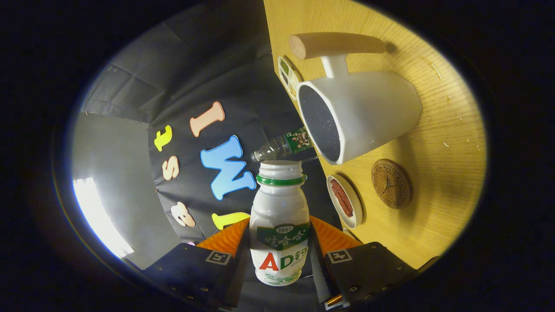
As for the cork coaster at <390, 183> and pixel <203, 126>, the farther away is pixel <203, 126>.
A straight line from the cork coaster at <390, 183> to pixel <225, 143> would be 32 in long.
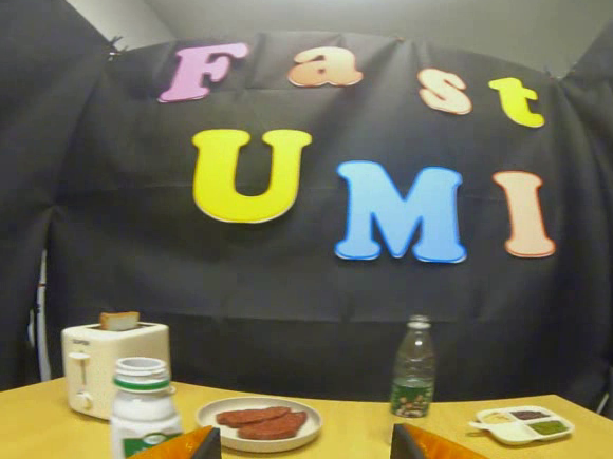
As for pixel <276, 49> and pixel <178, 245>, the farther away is pixel <276, 49>.
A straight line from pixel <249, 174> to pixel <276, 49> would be 24 in long.
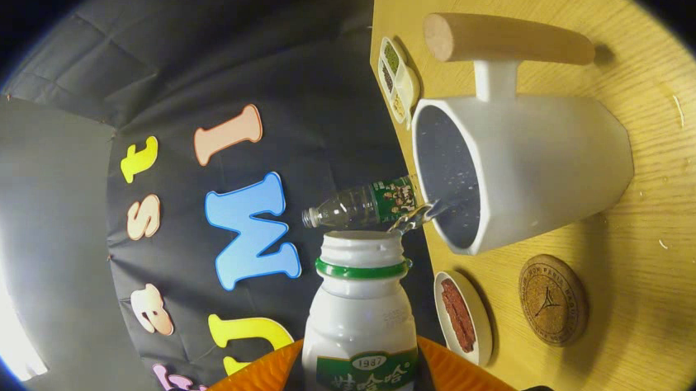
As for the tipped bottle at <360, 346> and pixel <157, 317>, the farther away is pixel <157, 317>.
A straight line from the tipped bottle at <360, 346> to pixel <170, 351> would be 46 in long.
